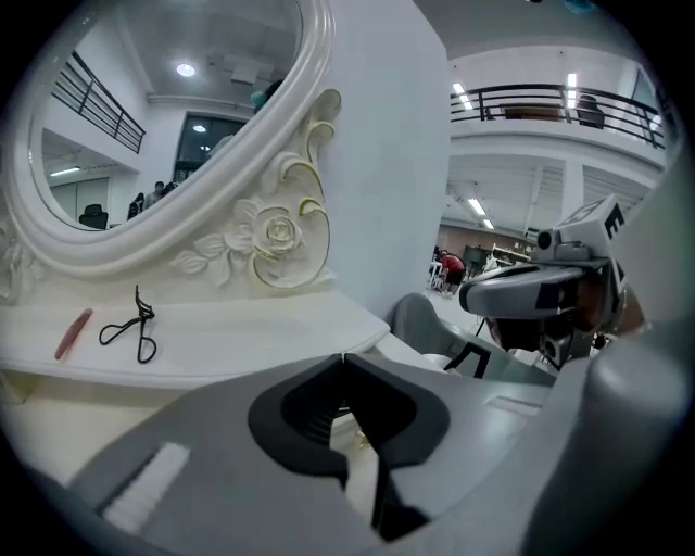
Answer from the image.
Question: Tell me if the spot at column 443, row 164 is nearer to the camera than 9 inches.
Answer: no

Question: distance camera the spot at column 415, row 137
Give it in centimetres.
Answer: 34.8 centimetres

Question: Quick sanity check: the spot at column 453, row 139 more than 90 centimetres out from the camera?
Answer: yes

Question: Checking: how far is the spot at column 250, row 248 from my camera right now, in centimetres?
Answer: 19.0 centimetres

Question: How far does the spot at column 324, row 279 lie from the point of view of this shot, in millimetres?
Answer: 276 millimetres

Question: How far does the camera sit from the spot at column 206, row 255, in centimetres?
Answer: 16.6 centimetres

